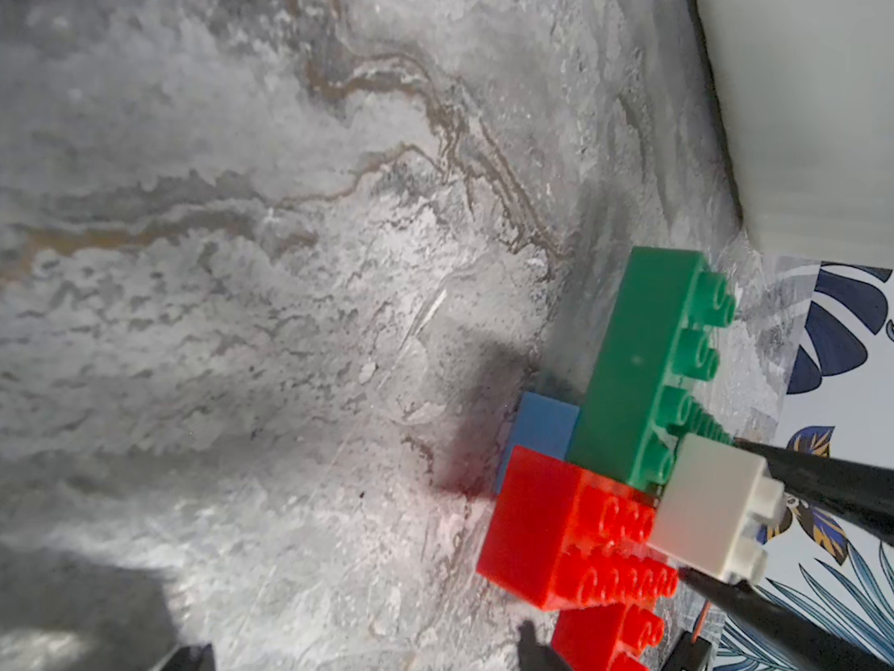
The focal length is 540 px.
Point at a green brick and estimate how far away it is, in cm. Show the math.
Position in the image: (641, 410)
Edge pixels: (634, 487), (706, 264)
Size in pixels = √((706 - 634)² + (487 - 264)²) = 234 px
True size ≈ 6.1 cm
Distance from the camera = focal length × true size / size in pixels = 540 × 6.1 / 234 = 14.1 cm
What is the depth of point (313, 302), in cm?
10.7
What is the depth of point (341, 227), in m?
0.108
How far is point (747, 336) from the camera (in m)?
0.380
